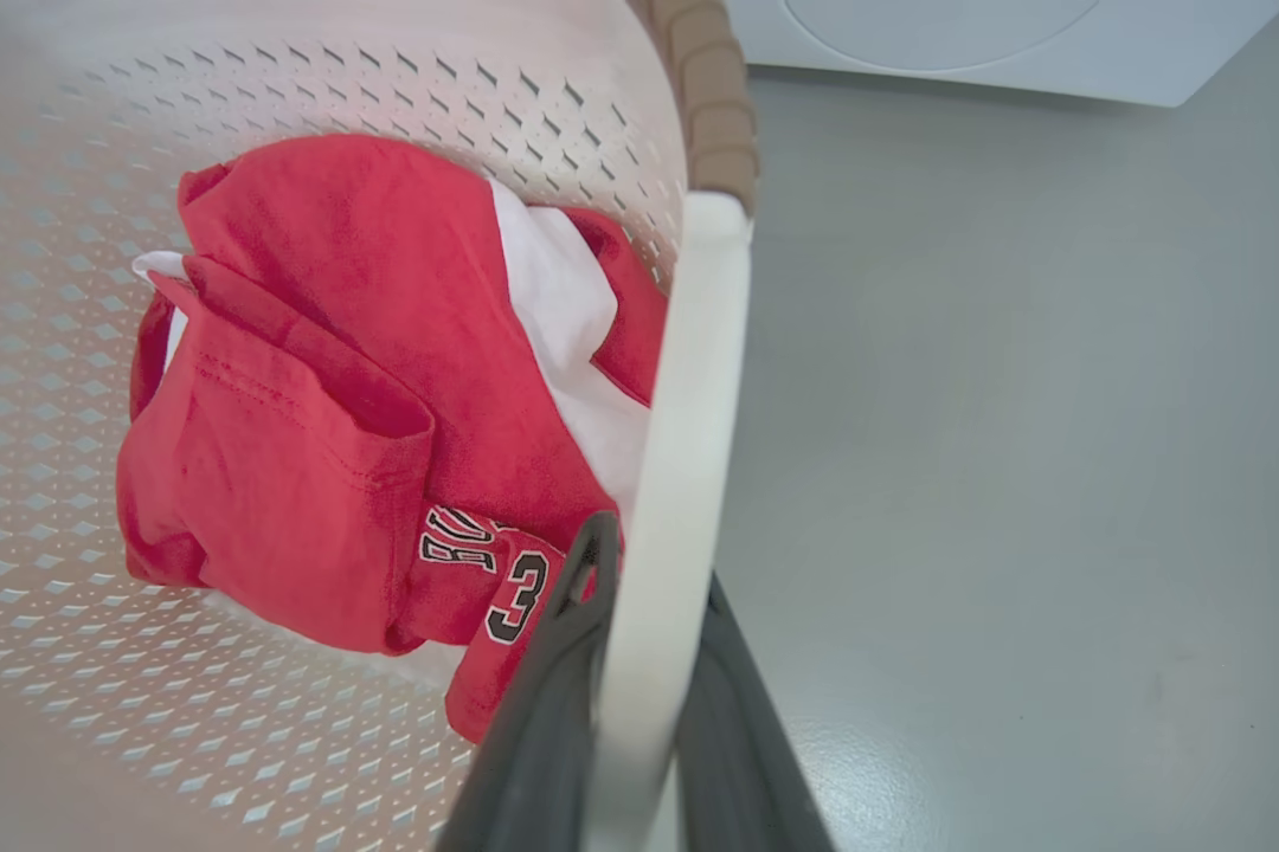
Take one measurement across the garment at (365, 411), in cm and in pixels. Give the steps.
Real size ≈ 15.7 cm
Endpoints: (265, 617), (479, 179)
Apparent size = √((479 − 265)² + (617 − 179)²) = 487 px
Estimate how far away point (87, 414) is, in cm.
22.7
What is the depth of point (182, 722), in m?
0.193
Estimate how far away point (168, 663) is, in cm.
21.2
